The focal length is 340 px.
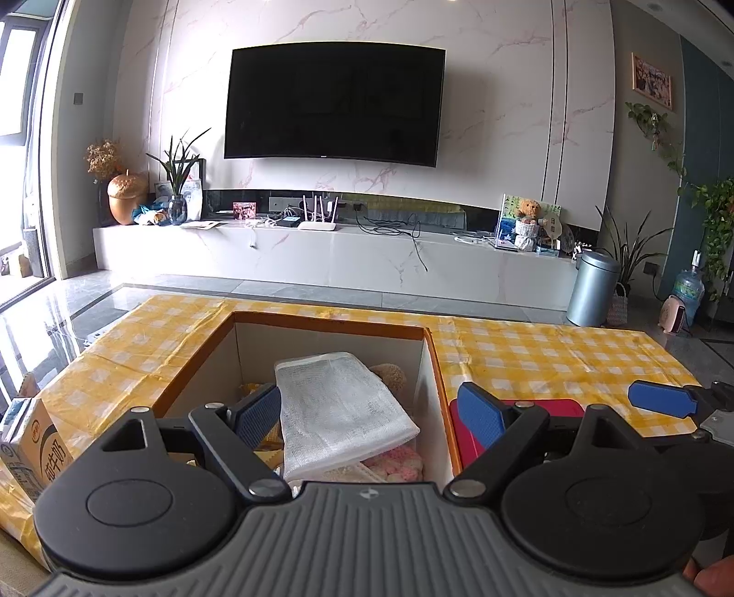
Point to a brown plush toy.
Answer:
[390,375]

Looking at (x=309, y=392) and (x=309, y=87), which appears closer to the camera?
(x=309, y=392)

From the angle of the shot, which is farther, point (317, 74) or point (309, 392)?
point (317, 74)

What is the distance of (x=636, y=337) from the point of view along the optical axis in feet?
1.973

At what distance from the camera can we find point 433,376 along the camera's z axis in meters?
0.268

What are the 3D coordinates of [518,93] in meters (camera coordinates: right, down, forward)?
(0.846, -1.201, 1.522)

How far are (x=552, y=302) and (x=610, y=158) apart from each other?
3.403 ft

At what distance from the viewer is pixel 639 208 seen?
1718 millimetres

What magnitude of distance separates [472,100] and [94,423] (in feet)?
6.584

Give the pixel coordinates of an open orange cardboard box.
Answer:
(330, 318)

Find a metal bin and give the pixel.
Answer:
(591, 289)

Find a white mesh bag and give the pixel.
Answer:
[339, 404]

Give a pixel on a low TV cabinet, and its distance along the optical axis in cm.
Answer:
[367, 256], 170.9 cm

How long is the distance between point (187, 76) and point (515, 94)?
195.6 centimetres

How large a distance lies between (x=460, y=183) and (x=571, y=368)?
1514 millimetres

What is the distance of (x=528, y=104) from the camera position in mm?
1543

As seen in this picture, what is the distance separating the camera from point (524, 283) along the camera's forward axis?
1.716 meters

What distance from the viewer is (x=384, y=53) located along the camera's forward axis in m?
1.404

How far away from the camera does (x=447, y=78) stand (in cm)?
152.8

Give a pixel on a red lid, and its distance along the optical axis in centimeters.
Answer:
[564, 408], 22.4 centimeters

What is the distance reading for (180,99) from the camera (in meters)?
1.602

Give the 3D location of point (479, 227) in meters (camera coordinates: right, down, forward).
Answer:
(0.648, -0.463, 1.900)

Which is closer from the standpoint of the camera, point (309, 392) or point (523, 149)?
point (309, 392)
